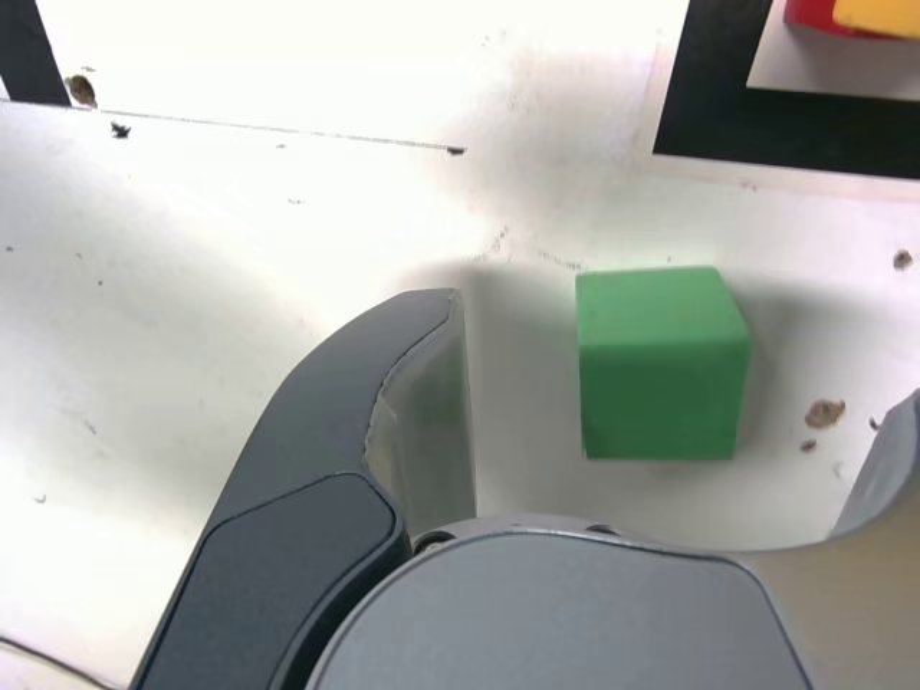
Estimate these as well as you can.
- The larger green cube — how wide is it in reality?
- 39 mm
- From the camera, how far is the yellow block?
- 83 mm
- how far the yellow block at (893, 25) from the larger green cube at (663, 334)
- 71 mm
